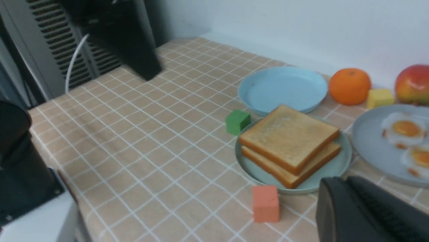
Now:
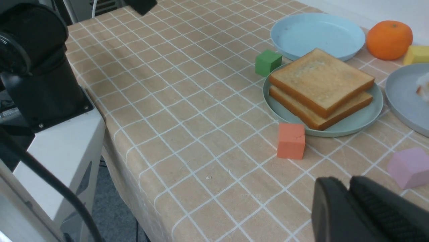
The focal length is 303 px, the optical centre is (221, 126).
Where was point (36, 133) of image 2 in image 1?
[3, 227]
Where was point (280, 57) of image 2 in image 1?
[248, 115]
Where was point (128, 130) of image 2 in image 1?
[101, 210]
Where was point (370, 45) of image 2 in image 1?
[333, 93]
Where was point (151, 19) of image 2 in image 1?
[123, 89]
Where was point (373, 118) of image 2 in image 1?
[343, 169]
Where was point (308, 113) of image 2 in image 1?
[280, 171]
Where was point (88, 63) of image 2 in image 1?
[60, 142]
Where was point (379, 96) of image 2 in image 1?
[346, 144]
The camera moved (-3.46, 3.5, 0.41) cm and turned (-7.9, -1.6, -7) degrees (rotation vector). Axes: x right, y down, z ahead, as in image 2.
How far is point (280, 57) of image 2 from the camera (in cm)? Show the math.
In image 1: (248, 115)
Lens distortion: small
With the camera's turn undone = (248, 115) rotated by (7.9, 1.6, 7) degrees = (261, 77)
Parallax in y = 77 − 57 = 20 px
Pixels from centre = 77 − 126 = -49 px
Depth = (focal length × move down − pixels from centre × move ahead) / parallax = (303 × 3.5 − (-49) × 0.41) / 20 = (1060.5 − (-20.09)) / 20 = 1080.59 / 20 = 54.0 cm
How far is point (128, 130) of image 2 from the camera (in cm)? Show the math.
In image 1: (101, 210)
Lens distortion: small
With the camera's turn undone = (101, 210) rotated by (7.9, 1.6, 7) degrees = (107, 152)
Parallax in y = 152 − 130 = 22 px
Pixels from centre = 152 − 126 = 26 px
Depth = (focal length × move down − pixels from centre × move ahead) / parallax = (303 × 3.5 − 26 × 0.41) / 22 = (1060.5 − 10.66) / 22 = 1049.84 / 22 = 47.7 cm
